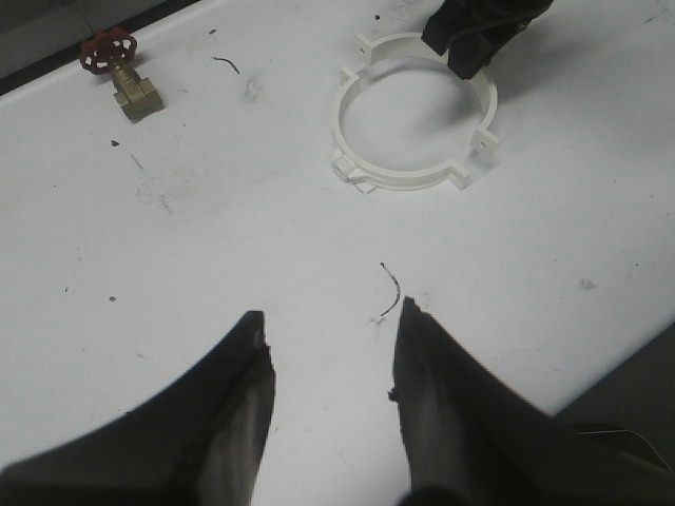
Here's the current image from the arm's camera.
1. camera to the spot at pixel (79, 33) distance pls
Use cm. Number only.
49.3
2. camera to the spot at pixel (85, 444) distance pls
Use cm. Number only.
6.8
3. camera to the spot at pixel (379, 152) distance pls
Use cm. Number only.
43.4
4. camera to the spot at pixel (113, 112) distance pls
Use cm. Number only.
46.7
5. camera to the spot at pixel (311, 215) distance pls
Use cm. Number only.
41.2
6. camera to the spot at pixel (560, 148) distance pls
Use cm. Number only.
42.7
